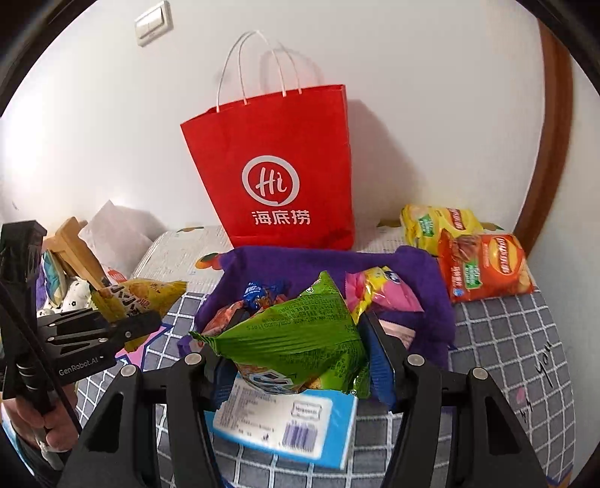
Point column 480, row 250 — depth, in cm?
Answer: It's about 27.8 cm away.
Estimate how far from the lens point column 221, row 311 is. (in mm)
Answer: Depth: 304 mm.
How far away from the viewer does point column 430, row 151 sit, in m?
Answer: About 0.351 m.
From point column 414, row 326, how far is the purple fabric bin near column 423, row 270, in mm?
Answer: approx 83 mm
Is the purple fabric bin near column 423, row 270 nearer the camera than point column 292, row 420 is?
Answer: no
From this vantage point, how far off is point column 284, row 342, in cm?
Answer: Roughly 7.8 cm from the viewpoint.
